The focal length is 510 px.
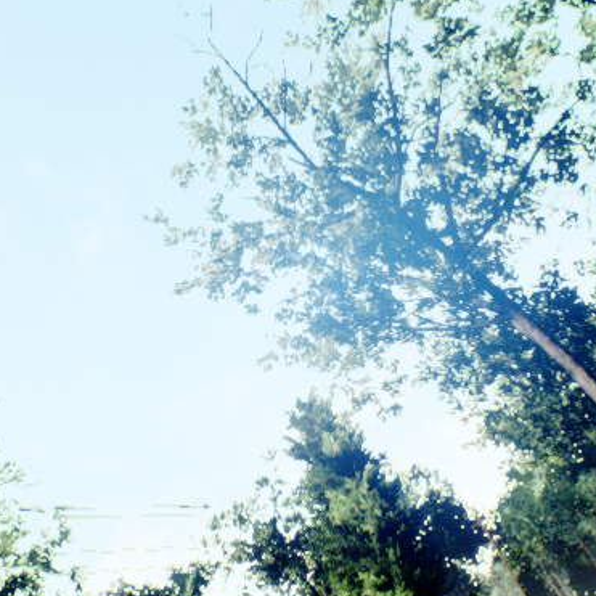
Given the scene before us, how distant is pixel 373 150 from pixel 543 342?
850cm

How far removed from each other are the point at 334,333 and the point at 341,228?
19.5 feet

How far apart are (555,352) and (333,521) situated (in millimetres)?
12898

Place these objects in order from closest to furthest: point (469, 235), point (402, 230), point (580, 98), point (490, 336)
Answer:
point (580, 98)
point (402, 230)
point (469, 235)
point (490, 336)

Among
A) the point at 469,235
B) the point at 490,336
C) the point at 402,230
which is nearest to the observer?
the point at 402,230

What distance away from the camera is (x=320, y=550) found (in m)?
24.6

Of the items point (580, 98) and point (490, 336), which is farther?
point (490, 336)

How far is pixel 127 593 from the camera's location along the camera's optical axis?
61644 millimetres

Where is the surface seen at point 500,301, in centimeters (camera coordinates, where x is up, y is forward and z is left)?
(-10, 1779, -684)

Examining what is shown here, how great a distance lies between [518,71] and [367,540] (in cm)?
1941

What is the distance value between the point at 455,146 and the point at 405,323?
34.3ft

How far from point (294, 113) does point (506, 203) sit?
7986mm

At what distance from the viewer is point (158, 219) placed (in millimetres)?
22445

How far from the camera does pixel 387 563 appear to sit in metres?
22.1

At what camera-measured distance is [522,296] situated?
17.9m

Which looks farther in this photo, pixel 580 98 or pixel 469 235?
pixel 469 235

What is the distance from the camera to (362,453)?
26570 mm

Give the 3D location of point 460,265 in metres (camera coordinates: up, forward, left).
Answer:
(1.11, 17.98, -5.55)

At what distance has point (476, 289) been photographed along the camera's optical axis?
74.3ft

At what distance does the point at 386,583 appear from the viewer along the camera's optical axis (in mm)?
22794

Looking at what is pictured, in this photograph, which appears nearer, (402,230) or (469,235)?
(402,230)

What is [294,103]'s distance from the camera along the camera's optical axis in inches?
718

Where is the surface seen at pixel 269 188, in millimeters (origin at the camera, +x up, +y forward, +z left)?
(3750, 17622, 1019)
